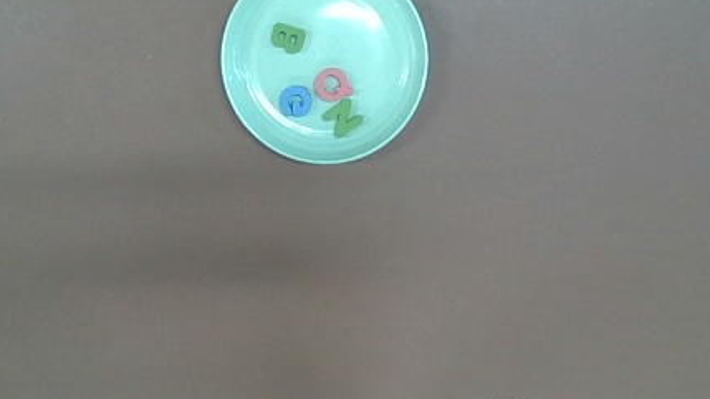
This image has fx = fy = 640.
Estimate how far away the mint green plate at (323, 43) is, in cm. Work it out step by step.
Actual size ≈ 19.7 cm
Opposite edges: (222, 58), (427, 58)
Apparent size = 427 − 222 = 205 px
Distance = focal length × actual size ÷ apparent size = 640 × 19.7 ÷ 205 = 61.5 cm
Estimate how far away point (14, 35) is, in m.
0.645
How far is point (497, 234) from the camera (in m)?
0.665
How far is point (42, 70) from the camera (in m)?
0.651
